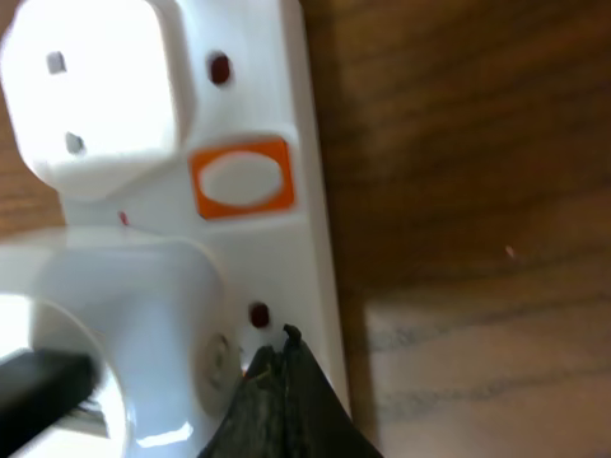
Q1. Pixel (x=418, y=423) nearer to the lens than the white adapter at pixel (x=52, y=344)?
A1. Nope

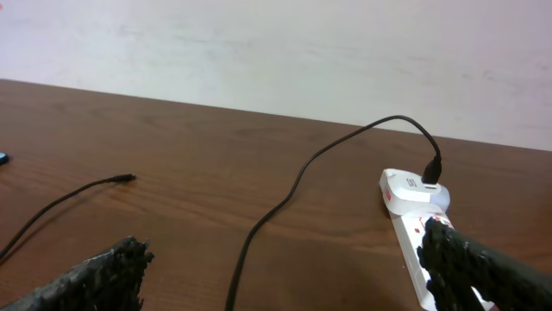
Q2. The charger at pixel (x=285, y=199) nearer to the lens than pixel (x=517, y=45)?
A2. Yep

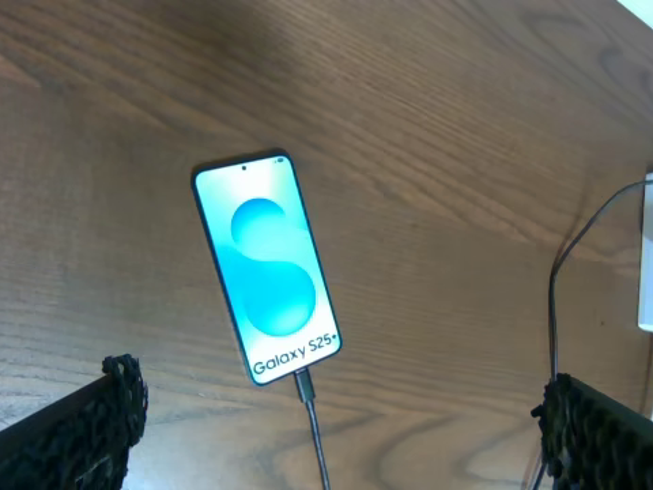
Q3. Pixel (x=407, y=135) nearer to the lens than the phone at pixel (x=268, y=267)?
A3. Nope

